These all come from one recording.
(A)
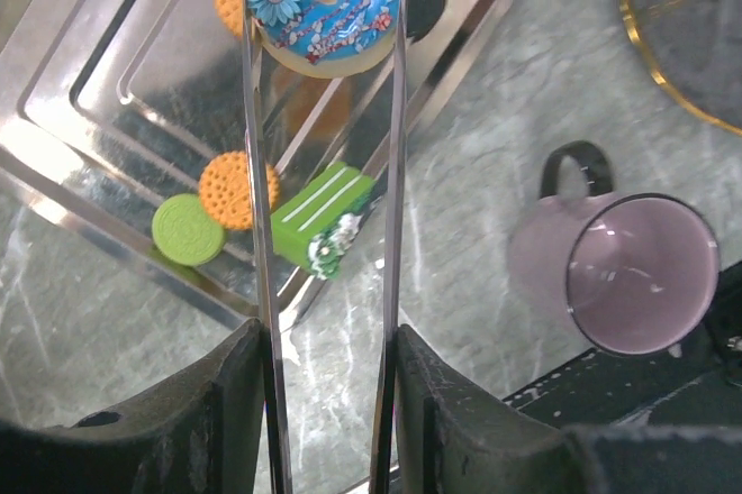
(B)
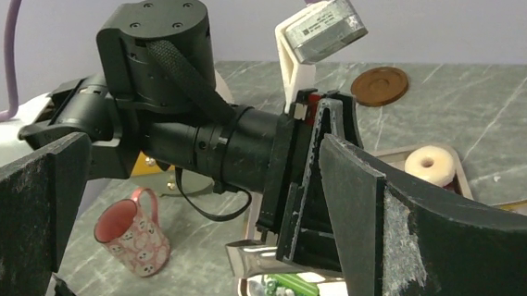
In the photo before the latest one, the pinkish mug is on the right.
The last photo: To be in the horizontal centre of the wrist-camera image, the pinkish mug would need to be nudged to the right.
